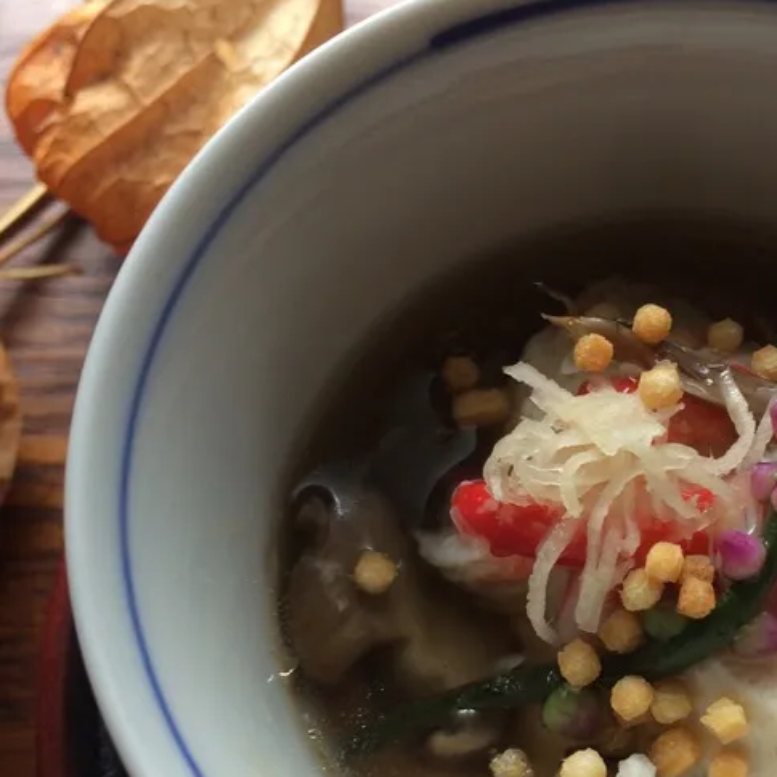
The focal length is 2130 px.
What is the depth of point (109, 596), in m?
0.157
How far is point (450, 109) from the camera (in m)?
0.175
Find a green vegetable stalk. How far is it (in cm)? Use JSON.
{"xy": [617, 665], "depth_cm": 18.5}
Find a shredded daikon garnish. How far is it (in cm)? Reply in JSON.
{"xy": [607, 482], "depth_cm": 18.1}
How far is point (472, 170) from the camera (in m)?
0.185
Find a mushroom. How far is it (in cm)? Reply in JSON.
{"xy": [368, 610], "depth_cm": 19.5}
